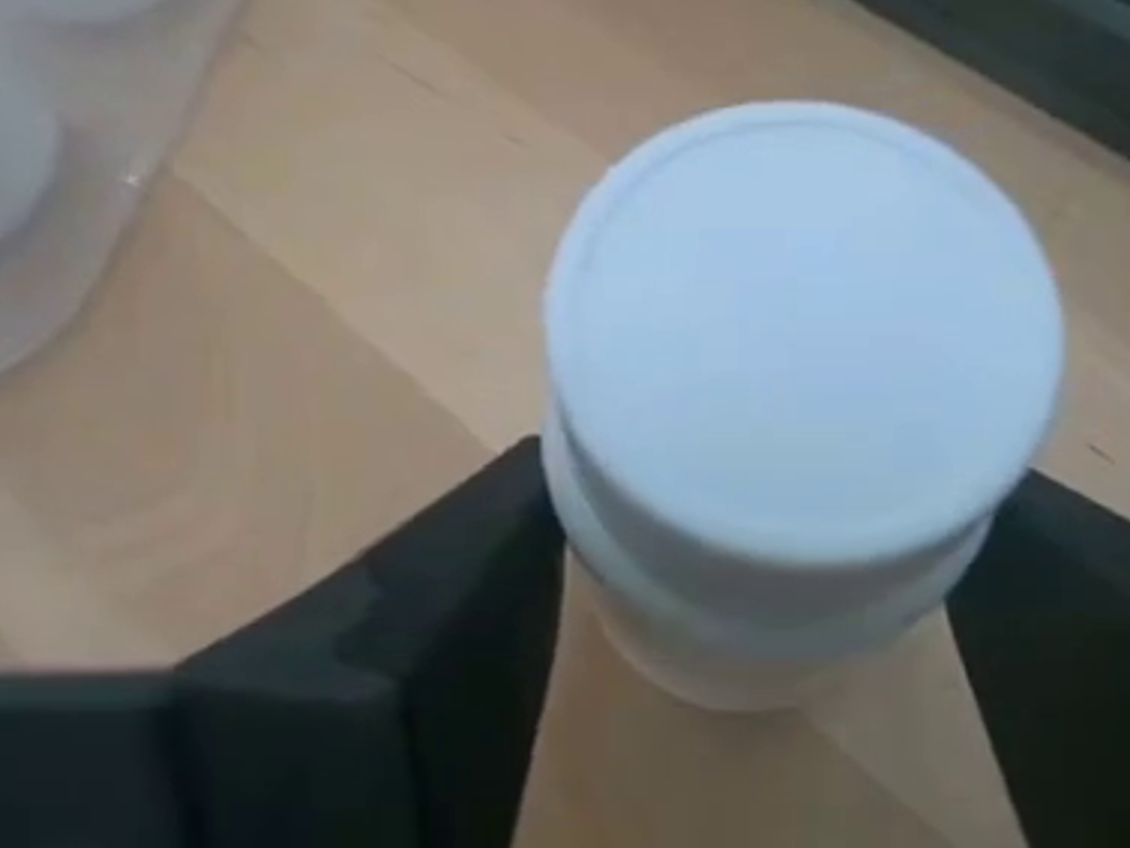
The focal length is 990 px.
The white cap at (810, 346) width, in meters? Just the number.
0.037
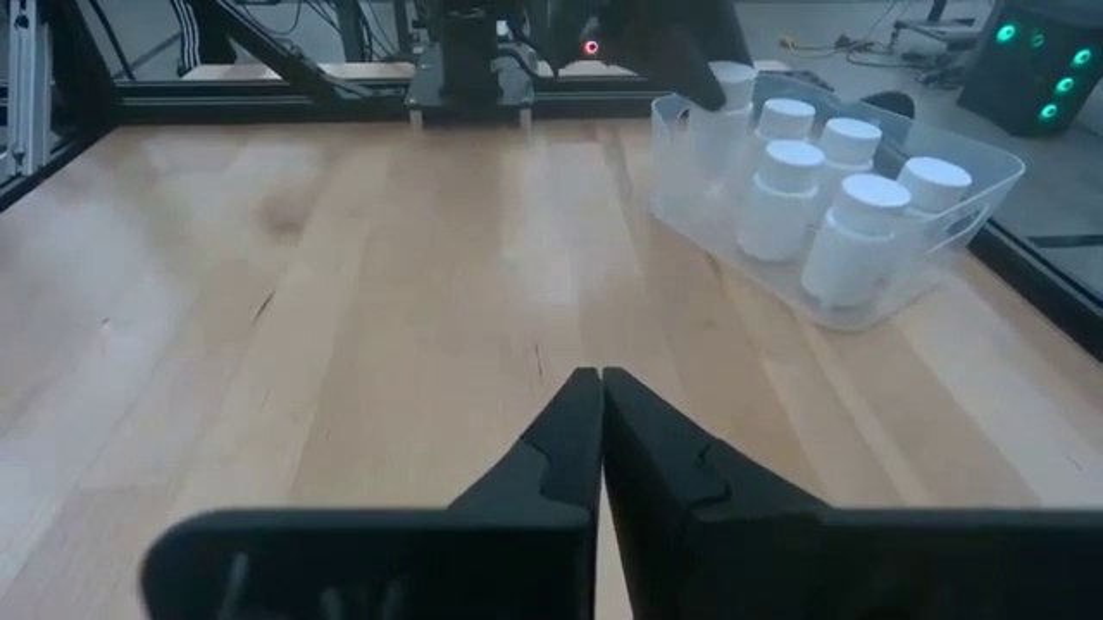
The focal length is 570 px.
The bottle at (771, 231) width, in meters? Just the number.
0.037
